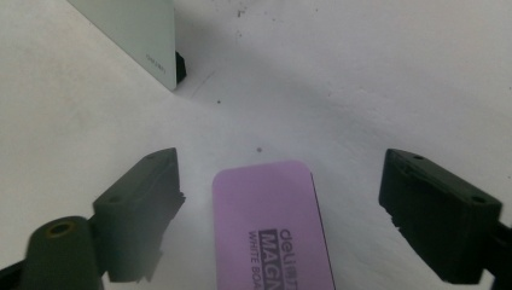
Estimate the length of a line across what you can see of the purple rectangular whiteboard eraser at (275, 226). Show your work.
True size ≈ 4.9 cm
Endpoints: (213, 230), (321, 224)
Apparent size = sqrt((321 - 213)^2 + (230 - 224)^2) = 108 px
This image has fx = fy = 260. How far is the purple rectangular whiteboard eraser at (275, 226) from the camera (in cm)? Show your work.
Depth = focal length * true size / apparent size = 260 * 4.9 / 108 = 11.8 cm
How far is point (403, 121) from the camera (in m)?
0.168
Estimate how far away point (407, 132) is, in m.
0.165
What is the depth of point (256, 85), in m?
0.188
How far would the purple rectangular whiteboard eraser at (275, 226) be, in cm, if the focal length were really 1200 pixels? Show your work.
Depth = focal length * true size / apparent size = 1200 * 4.9 / 108 = 54.4 cm
